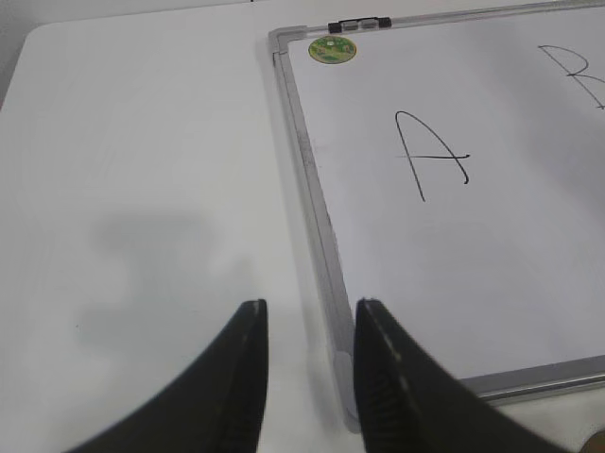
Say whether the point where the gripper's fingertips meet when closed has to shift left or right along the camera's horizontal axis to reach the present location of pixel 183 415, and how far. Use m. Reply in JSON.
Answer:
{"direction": "left", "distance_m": 0.020}

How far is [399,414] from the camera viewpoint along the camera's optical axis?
0.074 metres

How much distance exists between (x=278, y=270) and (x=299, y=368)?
79 mm

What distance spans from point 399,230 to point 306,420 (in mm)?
165

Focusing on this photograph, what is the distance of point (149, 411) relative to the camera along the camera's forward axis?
7.1cm

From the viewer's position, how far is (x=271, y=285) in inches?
14.03

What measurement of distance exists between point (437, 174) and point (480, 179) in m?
0.038

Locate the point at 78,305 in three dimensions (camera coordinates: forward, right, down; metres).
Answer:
(0.348, -0.166, 0.070)

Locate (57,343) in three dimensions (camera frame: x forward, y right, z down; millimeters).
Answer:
(330, -172, 94)

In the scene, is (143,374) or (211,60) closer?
(143,374)

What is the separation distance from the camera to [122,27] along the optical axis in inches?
23.12

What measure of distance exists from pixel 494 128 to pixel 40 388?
43.9 cm

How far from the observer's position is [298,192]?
16.32 inches

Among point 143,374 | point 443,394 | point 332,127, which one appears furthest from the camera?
point 332,127

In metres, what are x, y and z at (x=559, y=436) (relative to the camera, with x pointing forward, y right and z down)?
(0.288, 0.158, 0.139)

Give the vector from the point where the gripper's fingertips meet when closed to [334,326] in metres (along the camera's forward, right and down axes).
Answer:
(0.212, 0.020, 0.047)

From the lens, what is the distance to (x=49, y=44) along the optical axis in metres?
0.565

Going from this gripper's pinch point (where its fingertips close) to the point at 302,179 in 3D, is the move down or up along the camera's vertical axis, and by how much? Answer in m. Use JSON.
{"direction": "up", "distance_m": 0.064}

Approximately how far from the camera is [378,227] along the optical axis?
0.387 metres

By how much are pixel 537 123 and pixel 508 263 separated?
17.8 cm

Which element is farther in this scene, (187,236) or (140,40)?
(140,40)

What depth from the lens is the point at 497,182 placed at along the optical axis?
0.416 m

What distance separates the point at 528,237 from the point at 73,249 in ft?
1.210

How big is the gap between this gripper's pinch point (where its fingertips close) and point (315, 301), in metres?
0.230

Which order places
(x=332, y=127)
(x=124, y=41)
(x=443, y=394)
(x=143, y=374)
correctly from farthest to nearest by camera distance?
(x=124, y=41) > (x=332, y=127) > (x=143, y=374) > (x=443, y=394)

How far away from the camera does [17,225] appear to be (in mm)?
396

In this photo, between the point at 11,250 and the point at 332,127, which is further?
the point at 332,127
